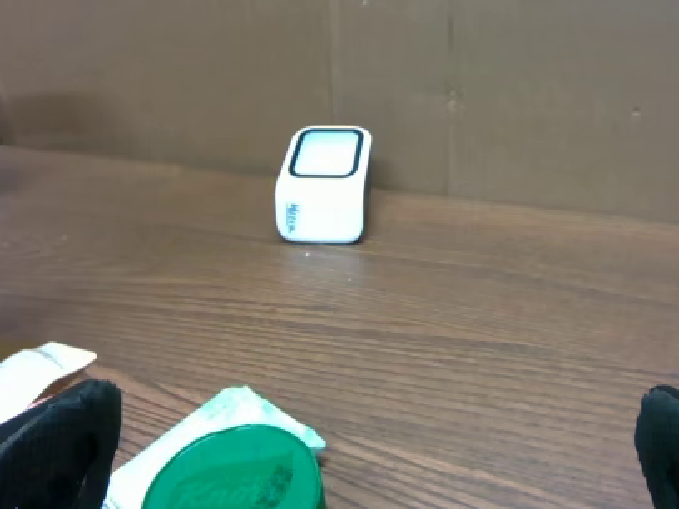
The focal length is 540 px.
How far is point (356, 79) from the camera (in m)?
0.643
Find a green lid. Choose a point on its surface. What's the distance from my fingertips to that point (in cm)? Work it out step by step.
Where the fingertips would meet: at (380, 410), depth ≈ 9.5 cm
Green lid: at (243, 471), depth ≈ 20.9 cm
Forward = object depth - fingertip depth = 20.9 - 9.5 = 11.4 cm
Right of the fingertips ≈ -5.3 cm
Down from the fingertips ≈ 6.6 cm
Straight-line distance = sqrt(forward^2 + right^2 + down^2) = sqrt(11.4^2 + (-5.3)^2 + 6.6^2) = 14.2 cm
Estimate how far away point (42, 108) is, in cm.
87.2
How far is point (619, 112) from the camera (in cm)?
55.1
